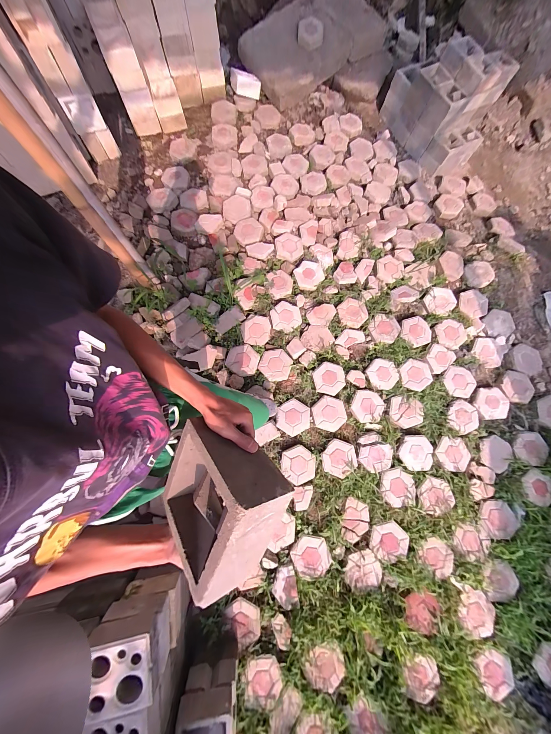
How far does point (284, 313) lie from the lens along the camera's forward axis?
1626 mm

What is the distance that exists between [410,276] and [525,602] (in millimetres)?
1905

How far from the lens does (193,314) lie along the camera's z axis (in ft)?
4.988

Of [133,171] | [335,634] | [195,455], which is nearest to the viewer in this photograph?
[195,455]

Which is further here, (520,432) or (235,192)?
(235,192)

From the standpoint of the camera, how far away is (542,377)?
60.52 inches

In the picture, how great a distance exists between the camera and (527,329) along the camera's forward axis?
1629 millimetres

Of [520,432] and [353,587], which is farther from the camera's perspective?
[520,432]

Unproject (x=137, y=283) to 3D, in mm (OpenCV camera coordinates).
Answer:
(-884, -534, 1534)

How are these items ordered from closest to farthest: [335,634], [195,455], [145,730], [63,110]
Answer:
[195,455] → [145,730] → [335,634] → [63,110]

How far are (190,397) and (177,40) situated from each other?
2.640 metres

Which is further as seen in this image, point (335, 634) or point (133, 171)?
point (133, 171)

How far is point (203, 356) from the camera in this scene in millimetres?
1467

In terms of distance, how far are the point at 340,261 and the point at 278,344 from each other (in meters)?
0.765

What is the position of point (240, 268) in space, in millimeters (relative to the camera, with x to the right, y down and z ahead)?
(-228, -651, 1576)

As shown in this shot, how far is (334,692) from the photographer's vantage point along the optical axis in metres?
1.127

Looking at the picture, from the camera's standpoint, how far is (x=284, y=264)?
170.3cm

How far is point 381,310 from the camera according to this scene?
1.632m

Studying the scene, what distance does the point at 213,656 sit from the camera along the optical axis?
1.099 m

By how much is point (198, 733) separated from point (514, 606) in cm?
152.1

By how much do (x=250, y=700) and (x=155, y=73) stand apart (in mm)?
3684

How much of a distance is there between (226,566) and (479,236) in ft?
8.265

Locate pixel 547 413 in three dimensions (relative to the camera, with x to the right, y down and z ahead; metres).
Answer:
(1.644, 0.284, 1.449)
